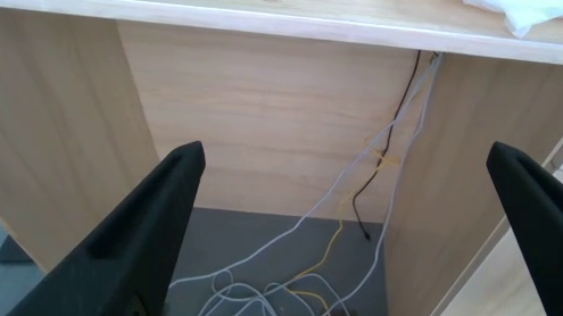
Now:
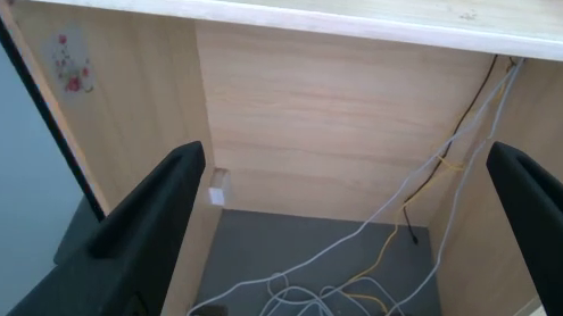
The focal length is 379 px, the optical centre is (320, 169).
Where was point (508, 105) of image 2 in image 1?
[436, 97]
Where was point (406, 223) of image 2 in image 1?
[356, 219]
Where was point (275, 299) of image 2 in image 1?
[218, 296]
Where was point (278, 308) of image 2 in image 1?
[219, 305]
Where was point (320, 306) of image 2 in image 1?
[262, 303]
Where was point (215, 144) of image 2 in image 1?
[156, 141]
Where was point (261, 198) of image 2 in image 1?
[210, 194]
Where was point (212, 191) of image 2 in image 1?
hidden
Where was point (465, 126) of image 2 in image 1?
[402, 120]
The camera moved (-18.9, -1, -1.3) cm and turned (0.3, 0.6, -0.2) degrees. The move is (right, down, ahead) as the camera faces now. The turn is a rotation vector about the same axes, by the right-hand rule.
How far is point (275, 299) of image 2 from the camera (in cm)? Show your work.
Match in image 1: (218, 296)
Lens distortion: small
Without the rotation = (218, 296) rotated by (-0.3, -0.6, 0.2) degrees = (213, 298)
Parallax in x = 213 − 275 = -62 px
Pixels from centre = 213 − 320 = -107 px
Depth = (focal length × move right − pixels from centre × move ahead) / parallax = (379 × (-18.9) − (-107) × (-1.3)) / (-62) = (-7163.1 − 139.1) / (-62) = -7302.2 / (-62) = 117.8 cm
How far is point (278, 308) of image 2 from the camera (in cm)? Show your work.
Match in image 1: (219, 305)
Lens distortion: small
Without the rotation = (219, 305) rotated by (-0.3, -0.6, 0.2) degrees = (214, 307)
Parallax in x = 214 − 278 = -64 px
Pixels from centre = 214 − 320 = -106 px
Depth = (focal length × move right − pixels from centre × move ahead) / parallax = (379 × (-18.9) − (-106) × (-1.3)) / (-64) = (-7163.1 − 137.8) / (-64) = -7300.9 / (-64) = 114.1 cm
